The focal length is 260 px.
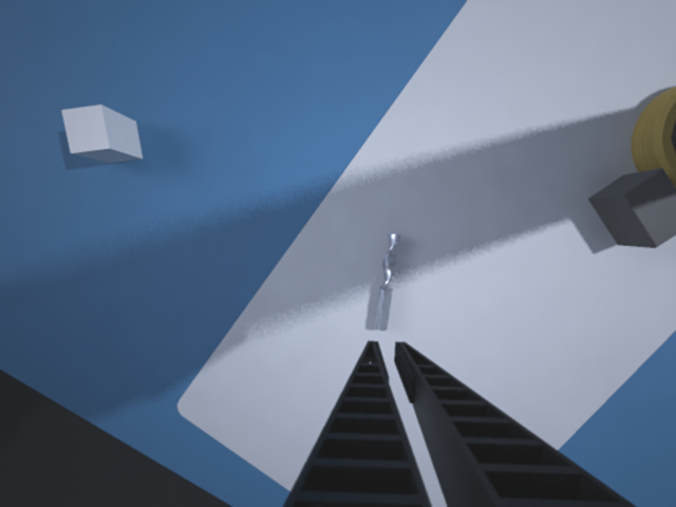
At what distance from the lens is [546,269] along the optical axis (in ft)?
0.78

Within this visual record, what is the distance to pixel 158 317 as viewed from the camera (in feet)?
0.85

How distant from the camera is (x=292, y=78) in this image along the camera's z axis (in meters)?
0.23

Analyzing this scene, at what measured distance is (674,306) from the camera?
238mm

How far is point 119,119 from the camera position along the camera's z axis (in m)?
0.22

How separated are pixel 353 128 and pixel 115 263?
266 mm

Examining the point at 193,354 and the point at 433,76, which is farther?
the point at 193,354

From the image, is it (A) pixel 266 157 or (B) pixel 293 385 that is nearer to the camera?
(A) pixel 266 157

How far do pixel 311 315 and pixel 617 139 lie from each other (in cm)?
31.5

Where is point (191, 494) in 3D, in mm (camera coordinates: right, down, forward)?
(-253, 417, 445)

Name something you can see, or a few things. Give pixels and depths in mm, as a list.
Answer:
- block (638, 208): 201 mm

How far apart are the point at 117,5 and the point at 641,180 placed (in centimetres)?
46.3

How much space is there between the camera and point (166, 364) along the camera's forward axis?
26.6 cm

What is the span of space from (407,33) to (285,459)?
0.43m

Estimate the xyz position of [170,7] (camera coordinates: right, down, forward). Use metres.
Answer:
(-0.148, -0.216, 0.227)

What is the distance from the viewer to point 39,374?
0.895ft

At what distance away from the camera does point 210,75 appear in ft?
0.76
